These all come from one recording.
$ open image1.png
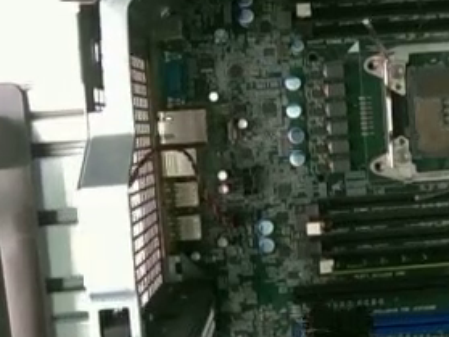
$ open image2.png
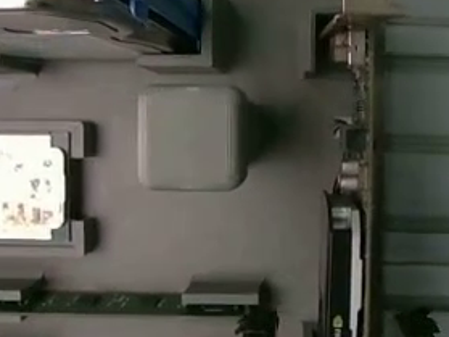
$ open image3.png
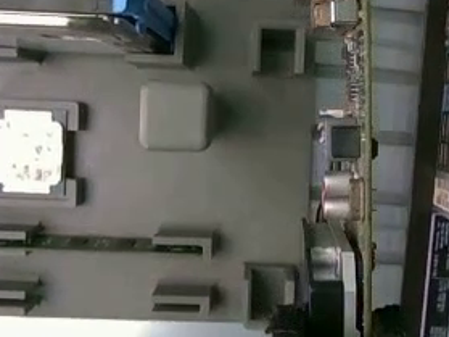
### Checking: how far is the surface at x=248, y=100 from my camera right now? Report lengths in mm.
Around 403 millimetres

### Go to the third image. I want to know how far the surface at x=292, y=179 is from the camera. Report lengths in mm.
Around 406 millimetres

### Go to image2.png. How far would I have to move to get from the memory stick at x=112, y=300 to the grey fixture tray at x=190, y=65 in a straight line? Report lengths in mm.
Around 120 millimetres

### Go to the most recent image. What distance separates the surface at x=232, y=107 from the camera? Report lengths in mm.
Around 404 millimetres

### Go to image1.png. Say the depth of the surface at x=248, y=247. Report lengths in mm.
Around 356 millimetres

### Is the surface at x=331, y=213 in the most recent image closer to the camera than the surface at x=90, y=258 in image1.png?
Yes

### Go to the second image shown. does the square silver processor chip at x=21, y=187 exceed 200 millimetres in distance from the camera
Yes

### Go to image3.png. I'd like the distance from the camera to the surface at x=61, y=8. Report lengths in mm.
Around 256 millimetres

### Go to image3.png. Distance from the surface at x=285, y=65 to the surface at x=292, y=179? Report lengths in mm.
Around 75 millimetres

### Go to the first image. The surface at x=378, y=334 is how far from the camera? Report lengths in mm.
Around 349 millimetres

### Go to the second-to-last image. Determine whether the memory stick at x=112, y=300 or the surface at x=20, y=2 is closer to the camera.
The surface at x=20, y=2

